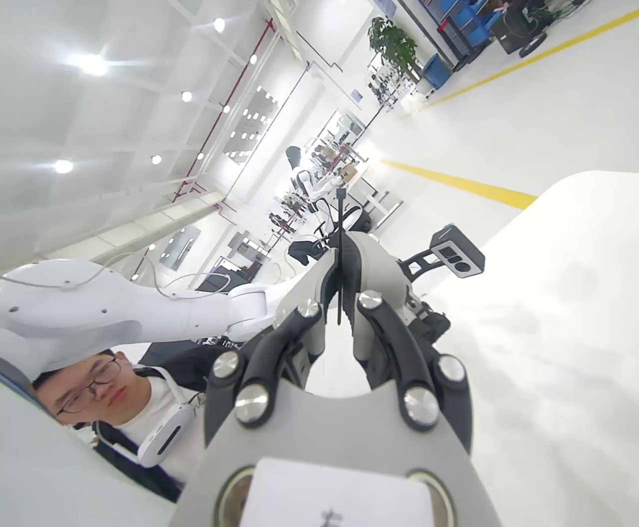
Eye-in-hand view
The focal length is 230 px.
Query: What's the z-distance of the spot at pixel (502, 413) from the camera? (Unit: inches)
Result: 12.3 inches
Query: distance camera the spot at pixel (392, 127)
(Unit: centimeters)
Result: 581.1 centimeters
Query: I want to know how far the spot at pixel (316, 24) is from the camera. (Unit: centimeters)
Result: 556.3 centimeters
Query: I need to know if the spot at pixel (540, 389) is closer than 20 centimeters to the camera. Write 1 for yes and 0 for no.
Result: 0
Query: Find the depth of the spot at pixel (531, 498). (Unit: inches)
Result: 9.7 inches
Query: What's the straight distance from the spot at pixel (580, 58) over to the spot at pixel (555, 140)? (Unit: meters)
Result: 0.952 meters
